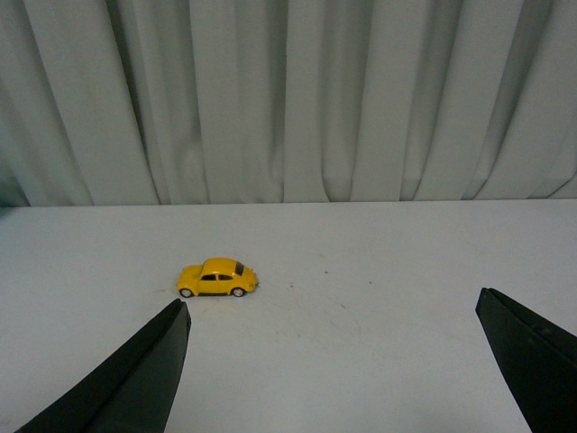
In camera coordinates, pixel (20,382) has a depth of 37 cm.
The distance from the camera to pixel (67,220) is 68 cm.
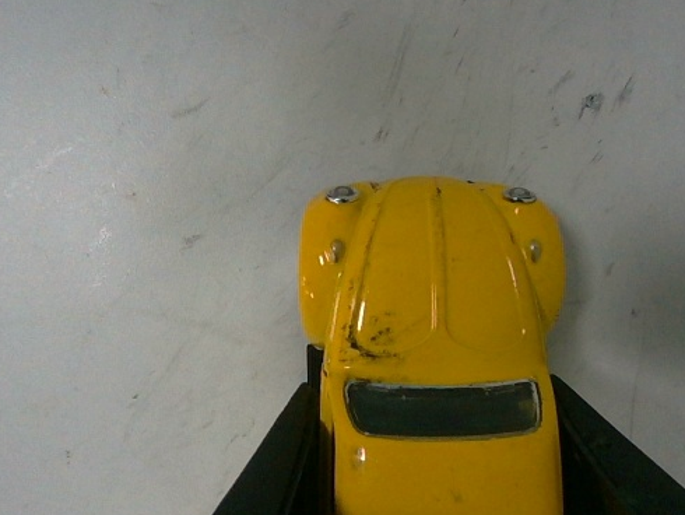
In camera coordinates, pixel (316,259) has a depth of 9 cm.
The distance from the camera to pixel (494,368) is 8 cm.
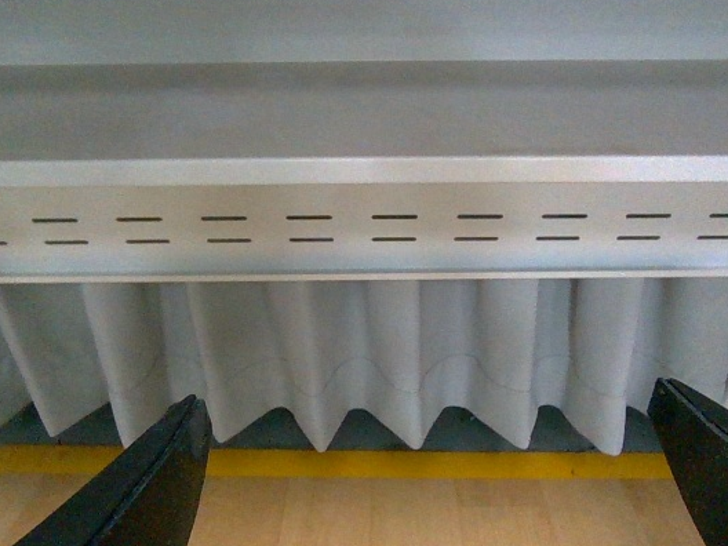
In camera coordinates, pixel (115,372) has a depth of 72 cm.
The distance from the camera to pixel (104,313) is 68 cm.
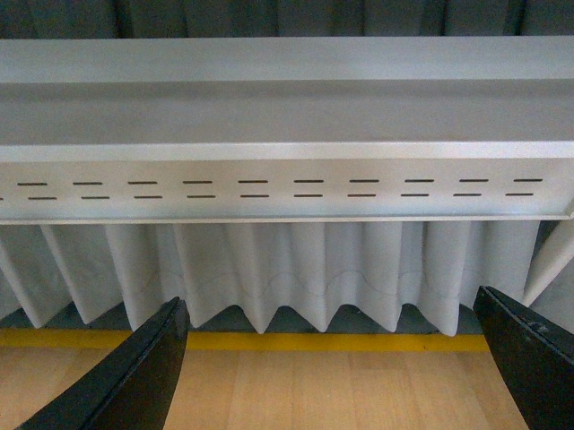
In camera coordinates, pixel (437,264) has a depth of 71 cm.
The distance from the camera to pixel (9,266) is 71 cm.
